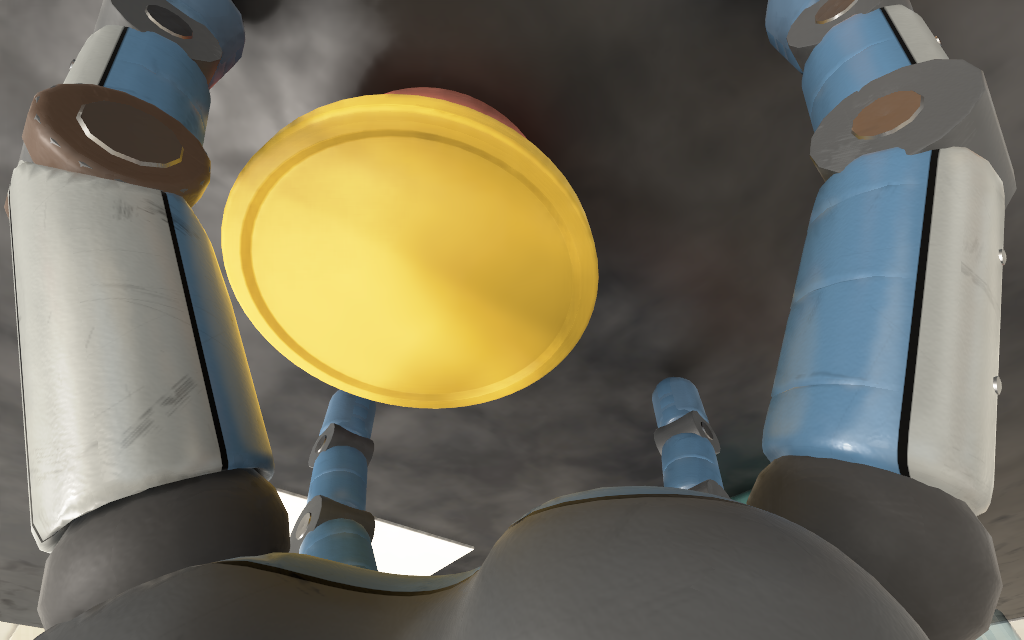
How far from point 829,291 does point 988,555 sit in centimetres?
3.2

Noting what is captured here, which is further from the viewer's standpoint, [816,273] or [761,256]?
[761,256]

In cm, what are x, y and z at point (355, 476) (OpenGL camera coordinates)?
(-6.1, -6.1, -17.7)

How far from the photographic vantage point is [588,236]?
0.119m

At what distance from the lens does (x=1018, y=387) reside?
250mm

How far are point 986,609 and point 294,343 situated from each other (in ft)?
0.504

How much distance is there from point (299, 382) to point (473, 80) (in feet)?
0.571

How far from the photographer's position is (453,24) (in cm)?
13.4

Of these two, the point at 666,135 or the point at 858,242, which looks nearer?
the point at 858,242

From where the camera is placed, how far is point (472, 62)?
0.461 feet

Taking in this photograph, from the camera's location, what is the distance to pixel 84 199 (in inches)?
2.38

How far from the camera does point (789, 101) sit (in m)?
0.150

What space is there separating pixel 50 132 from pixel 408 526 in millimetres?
342

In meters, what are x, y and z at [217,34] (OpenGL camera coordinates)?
(-0.068, 0.066, -0.104)

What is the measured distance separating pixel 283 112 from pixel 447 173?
0.080m

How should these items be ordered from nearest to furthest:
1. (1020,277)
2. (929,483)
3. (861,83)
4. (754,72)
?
(929,483) → (861,83) → (754,72) → (1020,277)

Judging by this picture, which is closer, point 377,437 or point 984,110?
point 984,110

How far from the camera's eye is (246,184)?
108 millimetres

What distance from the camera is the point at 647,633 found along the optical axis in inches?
1.06

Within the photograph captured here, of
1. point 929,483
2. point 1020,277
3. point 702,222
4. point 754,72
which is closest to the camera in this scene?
point 929,483

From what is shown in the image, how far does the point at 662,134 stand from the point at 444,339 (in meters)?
0.102

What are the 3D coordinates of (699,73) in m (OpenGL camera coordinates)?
(0.059, 0.078, -0.144)

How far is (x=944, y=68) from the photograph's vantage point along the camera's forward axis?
67mm
